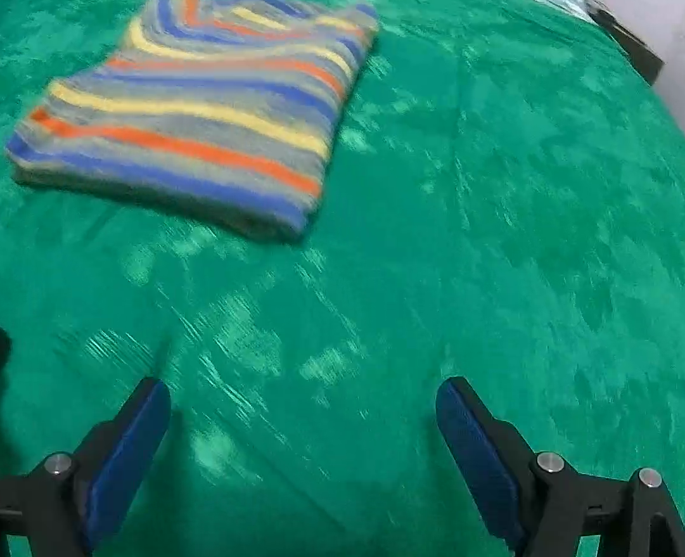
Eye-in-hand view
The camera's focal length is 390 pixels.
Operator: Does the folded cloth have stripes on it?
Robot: Yes, it does
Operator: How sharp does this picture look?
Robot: It looks somewhat soft and blurry, especially around the folded cloth.
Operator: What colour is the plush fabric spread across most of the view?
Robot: Green
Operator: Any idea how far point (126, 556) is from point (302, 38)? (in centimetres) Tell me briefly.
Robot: The real-world distance between point (126, 556) and point (302, 38) is approximately 31.0 centimetres.
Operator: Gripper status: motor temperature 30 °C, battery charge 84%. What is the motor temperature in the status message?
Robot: 30 °C
